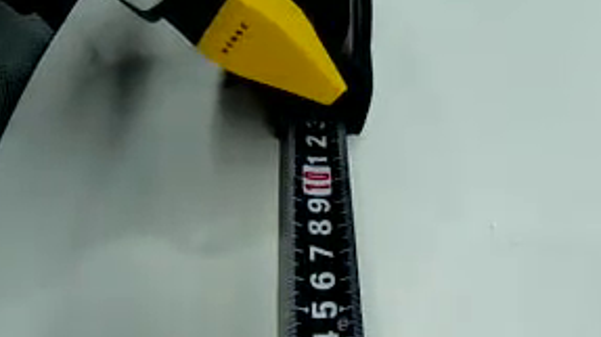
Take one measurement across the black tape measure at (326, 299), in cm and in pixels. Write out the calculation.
Real size ≈ 2.3 cm
Edges: (283, 300), (358, 299)
Apparent size = √((358 − 283)² + (300 − 299)²) = 75 px
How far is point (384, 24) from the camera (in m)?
0.224
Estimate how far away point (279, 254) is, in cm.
15.5
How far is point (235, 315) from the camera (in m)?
0.147
